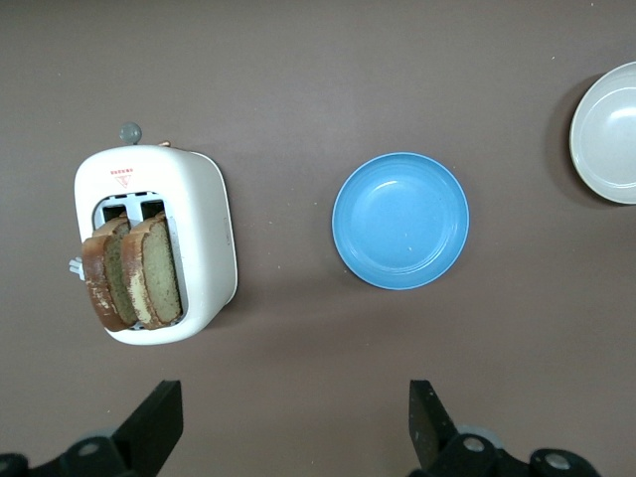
Query: For the fingers to point straight at the blue plate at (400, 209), how much horizontal and vertical travel is needed?
Result: 0.127 meters right and 0.076 meters up
Query: What distance along the pointing axis separates the jaws from the blue plate?
Result: around 0.410 meters
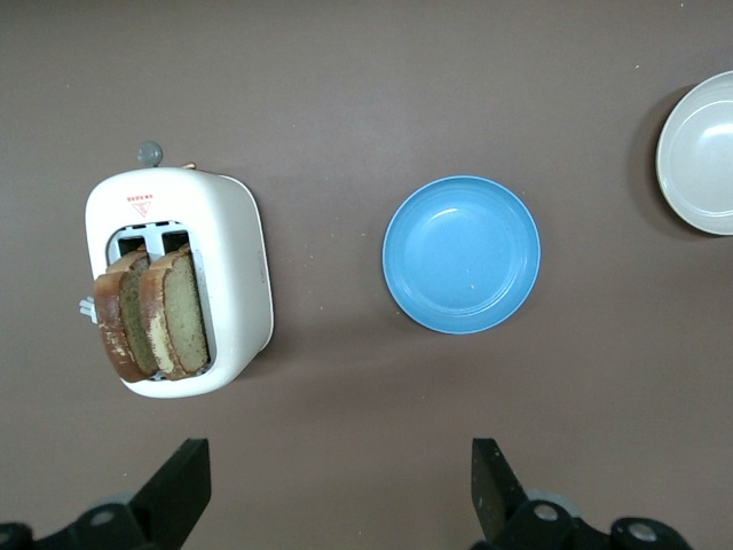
Query: For the fingers to point straight at the toaster, how much horizontal and vertical travel is needed?
Result: 0.181 meters left and 0.105 meters up
Query: What distance along the pointing axis separates the jaws from the blue plate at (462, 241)?
Result: around 0.410 meters
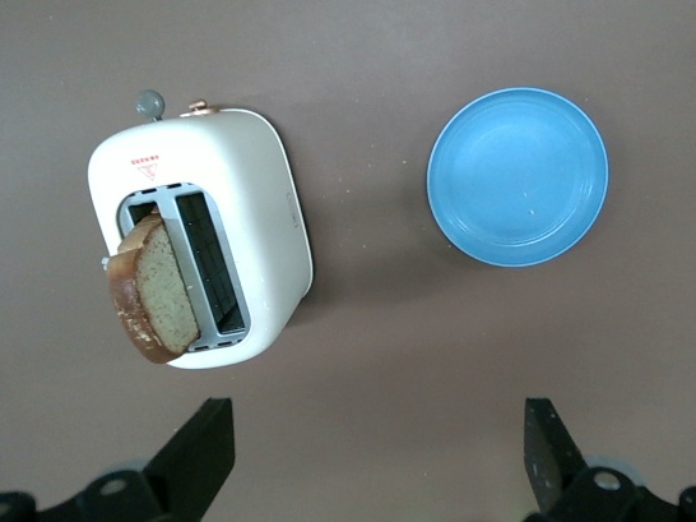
Query: For the fingers to point straight at the blue plate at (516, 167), how much horizontal and vertical travel is needed?
Result: 0.127 meters right and 0.087 meters up
Query: What distance along the pointing axis separates the jaws from the blue plate?
Result: around 0.397 meters
